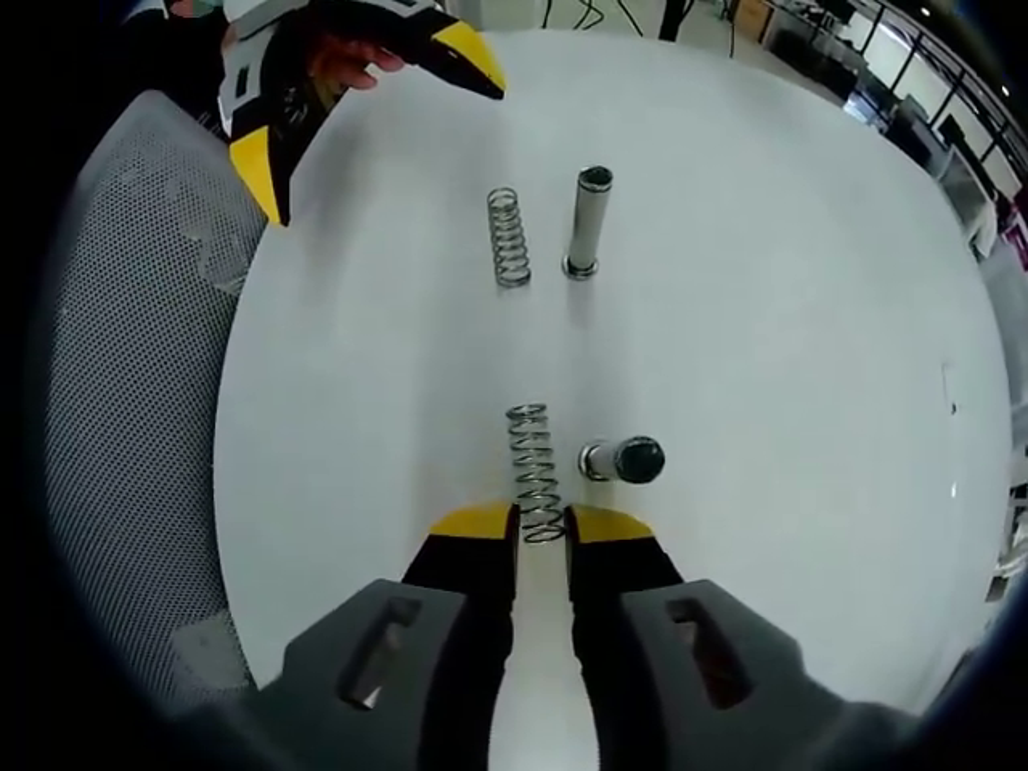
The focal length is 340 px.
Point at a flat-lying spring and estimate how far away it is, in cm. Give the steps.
Pixel: (530, 456)
Edge pixels: (515, 476), (554, 470)
Size in the image = √((554 − 515)² + (476 − 470)²) = 39 px
Physical size ≈ 1.5 cm
Distance from the camera = focal length × physical size / size in the image = 340 × 1.5 / 39 = 13.1 cm
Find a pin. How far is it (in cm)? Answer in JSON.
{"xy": [620, 460], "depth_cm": 6.6}
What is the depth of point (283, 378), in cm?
13.8
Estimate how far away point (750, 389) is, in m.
0.134
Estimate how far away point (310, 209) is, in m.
0.177
